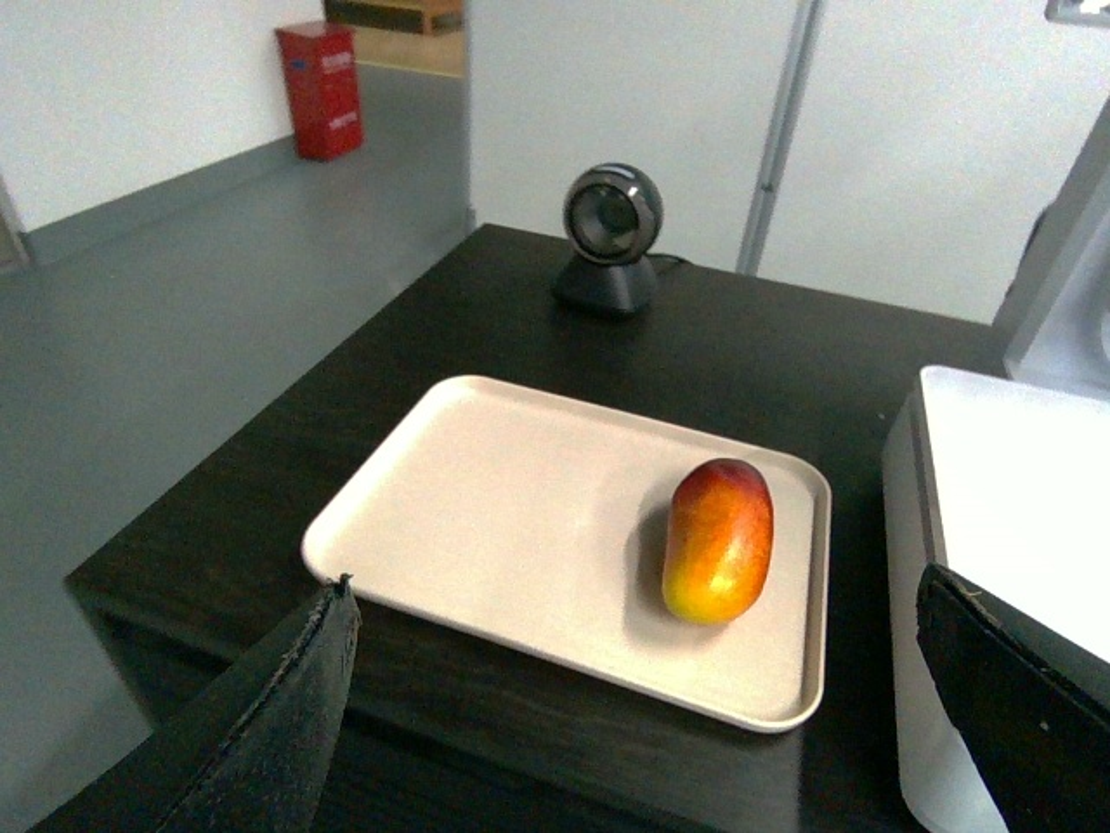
Weighing the dark red mango against the round black scanner for camera distance, the nearer is the dark red mango.
The distance from the dark red mango to the beige tray is 0.149 m.
The real width of the beige tray is roughly 0.301 m.
